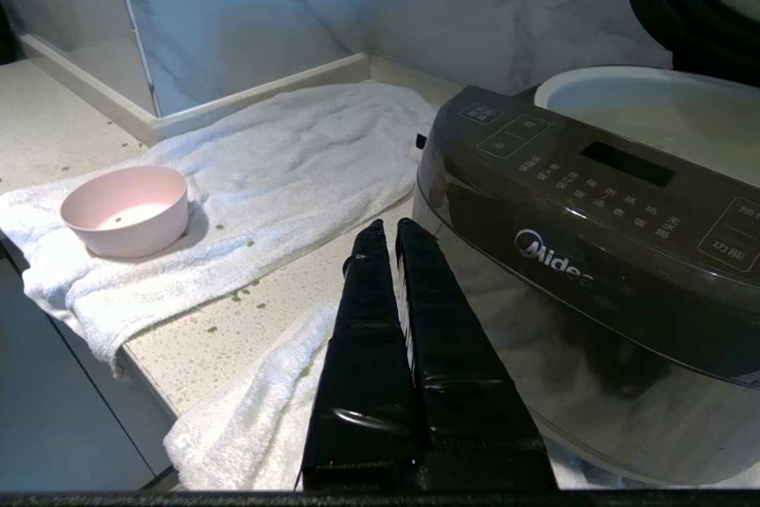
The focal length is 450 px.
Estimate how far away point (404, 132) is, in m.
0.643
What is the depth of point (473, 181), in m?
0.233
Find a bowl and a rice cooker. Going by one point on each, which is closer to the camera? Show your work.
Bowl: at (124, 212), depth ≈ 49.1 cm
Rice cooker: at (611, 205), depth ≈ 20.3 cm
Compare the depths: 20.3 < 49.1
Closer: rice cooker
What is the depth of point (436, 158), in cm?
25.6
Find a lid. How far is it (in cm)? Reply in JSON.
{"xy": [734, 39], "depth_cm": 36.7}
